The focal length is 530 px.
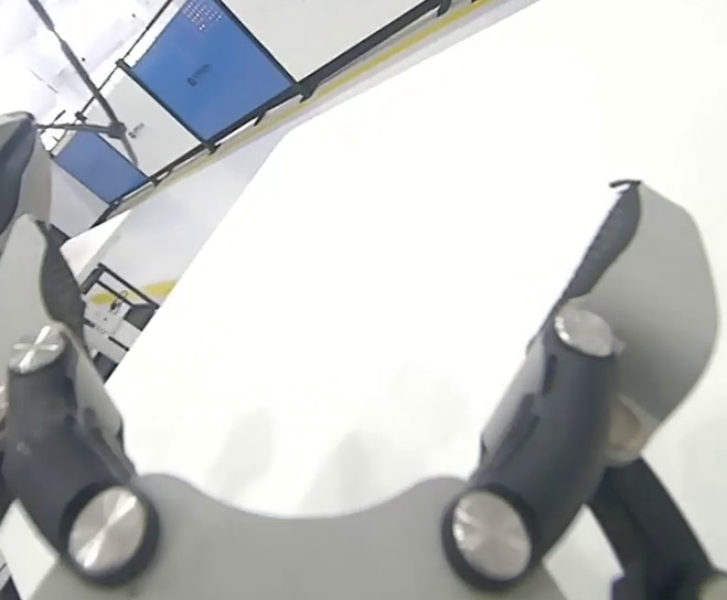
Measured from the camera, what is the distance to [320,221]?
461 mm

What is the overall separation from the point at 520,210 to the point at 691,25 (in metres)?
0.150

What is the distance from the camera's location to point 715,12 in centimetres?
28.0

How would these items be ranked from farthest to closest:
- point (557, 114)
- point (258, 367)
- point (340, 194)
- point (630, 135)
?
1. point (340, 194)
2. point (258, 367)
3. point (557, 114)
4. point (630, 135)

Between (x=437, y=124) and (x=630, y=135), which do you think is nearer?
(x=630, y=135)

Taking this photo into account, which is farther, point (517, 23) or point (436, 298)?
point (517, 23)

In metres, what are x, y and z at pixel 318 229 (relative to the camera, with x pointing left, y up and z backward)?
(0.039, 0.067, -0.453)

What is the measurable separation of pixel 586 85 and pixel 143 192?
5435 mm

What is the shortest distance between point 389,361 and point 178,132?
14.439 feet

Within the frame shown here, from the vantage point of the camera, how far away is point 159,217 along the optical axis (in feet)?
12.653

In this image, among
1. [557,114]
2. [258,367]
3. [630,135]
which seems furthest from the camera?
[258,367]

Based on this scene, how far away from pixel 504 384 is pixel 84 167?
6.013m

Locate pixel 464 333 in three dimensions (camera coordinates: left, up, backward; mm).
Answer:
(-52, -13, -271)

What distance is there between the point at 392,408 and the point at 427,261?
97 millimetres

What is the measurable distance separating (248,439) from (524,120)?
282 millimetres

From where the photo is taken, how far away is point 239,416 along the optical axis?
1.184 ft

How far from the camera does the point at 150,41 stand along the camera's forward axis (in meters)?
3.218

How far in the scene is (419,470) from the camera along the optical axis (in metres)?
0.244

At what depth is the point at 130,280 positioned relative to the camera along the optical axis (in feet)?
11.228

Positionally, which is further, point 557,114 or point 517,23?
point 517,23

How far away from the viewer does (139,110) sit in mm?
3974

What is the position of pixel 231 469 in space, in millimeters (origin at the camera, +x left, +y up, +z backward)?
(82, -101, -332)

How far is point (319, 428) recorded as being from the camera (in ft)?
0.988
